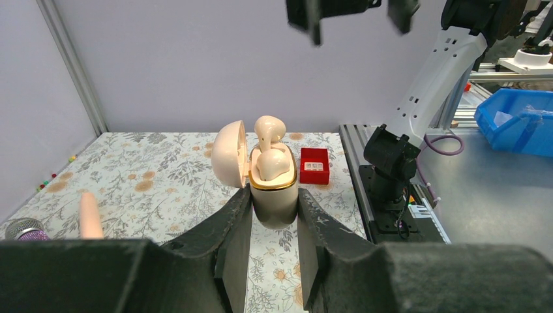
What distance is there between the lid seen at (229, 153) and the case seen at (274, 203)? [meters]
My estimate is 0.030m.
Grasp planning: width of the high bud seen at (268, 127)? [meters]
Around 0.015m across.
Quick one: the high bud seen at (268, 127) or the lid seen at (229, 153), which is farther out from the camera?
I think the high bud.
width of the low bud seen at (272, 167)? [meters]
Approximately 0.015m.
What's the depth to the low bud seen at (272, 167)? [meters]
I'd estimate 0.125m.
